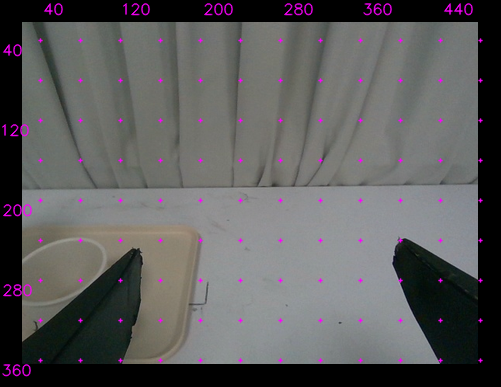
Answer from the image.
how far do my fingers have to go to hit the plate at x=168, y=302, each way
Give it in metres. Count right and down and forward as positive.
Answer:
[-0.086, 0.259, 0.185]
